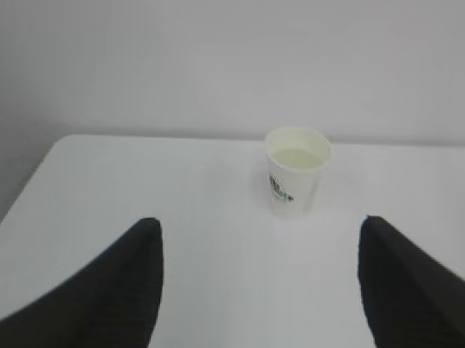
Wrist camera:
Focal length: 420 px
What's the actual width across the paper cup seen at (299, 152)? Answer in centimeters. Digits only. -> 6.7
